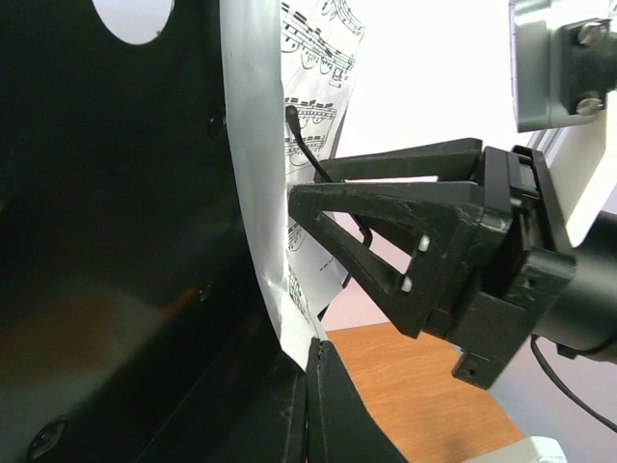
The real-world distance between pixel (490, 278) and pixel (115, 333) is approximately 12 cm.
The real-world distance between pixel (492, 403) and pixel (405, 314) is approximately 75 cm.
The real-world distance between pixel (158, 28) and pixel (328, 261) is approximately 16 cm.
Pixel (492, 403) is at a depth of 75 cm.
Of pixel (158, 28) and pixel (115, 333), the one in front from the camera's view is pixel (158, 28).
